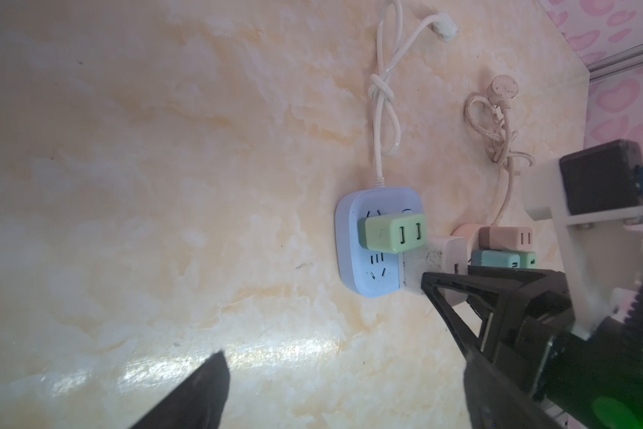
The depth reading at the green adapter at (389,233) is 0.202 metres.
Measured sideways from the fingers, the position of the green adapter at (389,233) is 0.039 metres to the right.
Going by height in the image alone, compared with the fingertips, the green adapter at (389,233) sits higher.
